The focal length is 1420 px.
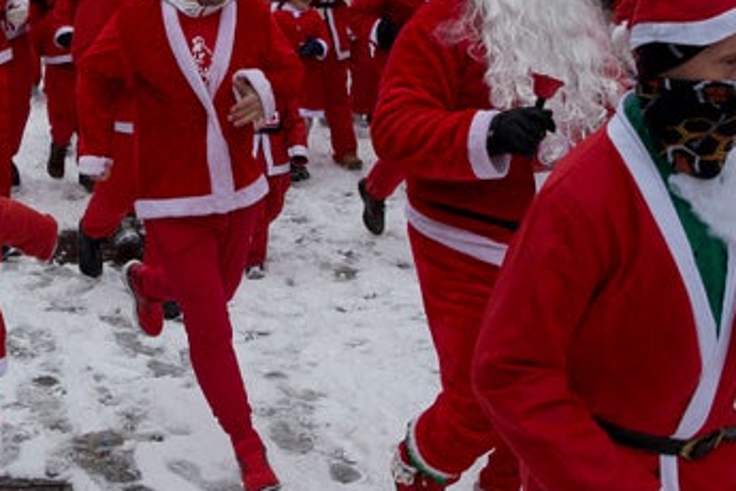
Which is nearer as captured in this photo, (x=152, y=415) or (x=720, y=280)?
(x=720, y=280)

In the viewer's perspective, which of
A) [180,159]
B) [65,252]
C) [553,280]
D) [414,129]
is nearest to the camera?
[553,280]

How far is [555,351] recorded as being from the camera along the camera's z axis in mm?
2709

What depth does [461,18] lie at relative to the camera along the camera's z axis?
14.8 ft

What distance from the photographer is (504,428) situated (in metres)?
2.75

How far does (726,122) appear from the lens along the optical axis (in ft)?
9.14

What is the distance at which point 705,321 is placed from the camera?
109 inches

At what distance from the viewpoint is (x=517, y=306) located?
108 inches

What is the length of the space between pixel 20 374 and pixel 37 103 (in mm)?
7746

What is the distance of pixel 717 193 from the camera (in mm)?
2803

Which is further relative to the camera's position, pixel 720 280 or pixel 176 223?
pixel 176 223

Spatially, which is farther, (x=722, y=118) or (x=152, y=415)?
(x=152, y=415)

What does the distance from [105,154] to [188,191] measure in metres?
0.67

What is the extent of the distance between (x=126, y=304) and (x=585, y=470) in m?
5.47

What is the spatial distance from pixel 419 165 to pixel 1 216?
57.5 inches

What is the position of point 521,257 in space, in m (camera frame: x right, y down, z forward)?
(0.30, 0.02, 2.80)

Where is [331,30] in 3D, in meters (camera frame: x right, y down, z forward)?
(-0.29, -1.72, 11.33)

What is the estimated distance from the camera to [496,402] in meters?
2.75

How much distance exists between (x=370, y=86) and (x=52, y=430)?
6.05m

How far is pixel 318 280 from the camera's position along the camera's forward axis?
27.1ft

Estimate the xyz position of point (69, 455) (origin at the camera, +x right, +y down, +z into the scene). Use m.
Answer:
(-1.21, 0.85, 5.78)

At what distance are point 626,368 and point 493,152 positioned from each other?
139cm

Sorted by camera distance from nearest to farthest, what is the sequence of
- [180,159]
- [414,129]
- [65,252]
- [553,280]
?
[553,280] < [414,129] < [180,159] < [65,252]
